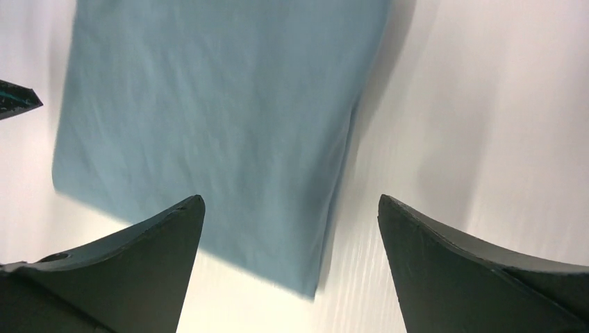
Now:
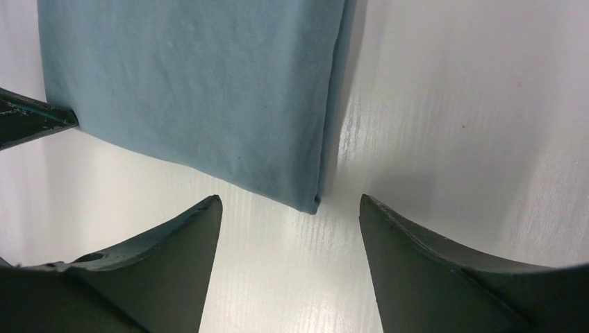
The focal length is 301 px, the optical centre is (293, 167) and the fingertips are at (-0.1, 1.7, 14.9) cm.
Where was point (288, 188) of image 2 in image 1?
[292, 276]
